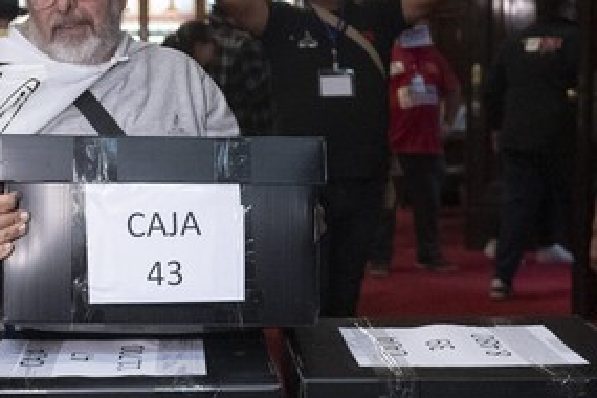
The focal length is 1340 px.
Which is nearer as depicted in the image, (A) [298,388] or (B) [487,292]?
(A) [298,388]

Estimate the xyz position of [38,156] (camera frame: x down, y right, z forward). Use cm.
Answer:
(-5, -30, 152)

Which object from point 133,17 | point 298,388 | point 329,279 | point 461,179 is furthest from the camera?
point 133,17

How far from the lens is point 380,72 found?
360 cm

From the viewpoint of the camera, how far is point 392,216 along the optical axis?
7.02m

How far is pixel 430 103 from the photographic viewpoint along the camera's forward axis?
6.80 m

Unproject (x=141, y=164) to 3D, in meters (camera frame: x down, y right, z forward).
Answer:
(-0.04, -0.18, 1.51)

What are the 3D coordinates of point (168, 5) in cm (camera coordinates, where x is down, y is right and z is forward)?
(-166, -111, 1147)

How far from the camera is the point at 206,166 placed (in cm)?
153

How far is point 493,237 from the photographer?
24.8 ft

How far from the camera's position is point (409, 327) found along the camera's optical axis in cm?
171

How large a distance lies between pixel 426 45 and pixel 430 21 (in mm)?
2160

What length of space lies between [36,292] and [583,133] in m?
3.66

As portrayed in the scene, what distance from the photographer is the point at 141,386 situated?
1422 mm

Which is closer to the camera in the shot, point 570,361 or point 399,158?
point 570,361

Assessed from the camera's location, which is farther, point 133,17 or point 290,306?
point 133,17

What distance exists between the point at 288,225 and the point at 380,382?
216mm

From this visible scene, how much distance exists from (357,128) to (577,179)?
1.67m

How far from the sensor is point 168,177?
4.98 feet

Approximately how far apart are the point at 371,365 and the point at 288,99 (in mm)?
2079

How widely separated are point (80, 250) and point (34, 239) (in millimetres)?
56

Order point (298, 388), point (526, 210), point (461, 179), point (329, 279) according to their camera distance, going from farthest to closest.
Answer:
point (461, 179), point (526, 210), point (329, 279), point (298, 388)

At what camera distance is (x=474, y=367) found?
4.92 ft
